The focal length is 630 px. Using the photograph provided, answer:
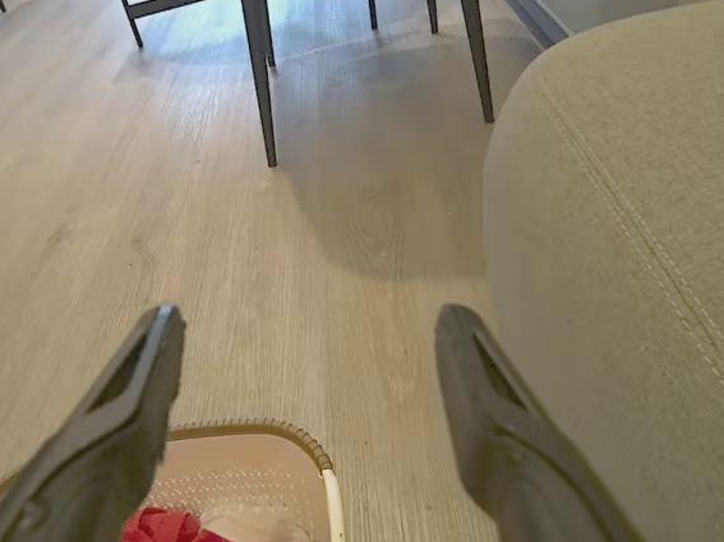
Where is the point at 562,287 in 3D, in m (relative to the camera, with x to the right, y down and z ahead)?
(0.123, 0.009, 0.409)

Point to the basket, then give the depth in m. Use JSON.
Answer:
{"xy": [256, 461], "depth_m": 0.523}

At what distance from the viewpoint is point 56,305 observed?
925 mm

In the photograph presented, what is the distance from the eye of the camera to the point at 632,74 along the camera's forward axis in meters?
0.434

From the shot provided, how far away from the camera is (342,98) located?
1.282 metres

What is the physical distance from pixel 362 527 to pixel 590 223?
0.370 meters

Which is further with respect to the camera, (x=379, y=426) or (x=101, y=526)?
(x=379, y=426)

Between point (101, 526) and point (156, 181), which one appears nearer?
point (101, 526)

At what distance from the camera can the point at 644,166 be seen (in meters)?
0.373

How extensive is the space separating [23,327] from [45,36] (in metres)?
1.561

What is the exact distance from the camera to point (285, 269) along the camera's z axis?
90.0cm

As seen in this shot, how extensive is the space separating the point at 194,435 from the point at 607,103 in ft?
1.295

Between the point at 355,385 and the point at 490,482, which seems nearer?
the point at 490,482

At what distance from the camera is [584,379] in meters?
0.382

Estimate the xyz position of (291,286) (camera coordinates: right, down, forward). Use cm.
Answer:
(-9.8, 2.0, 87.3)

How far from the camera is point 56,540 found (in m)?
0.070

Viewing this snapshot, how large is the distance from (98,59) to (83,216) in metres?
0.858

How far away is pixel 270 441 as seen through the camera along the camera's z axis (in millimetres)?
511
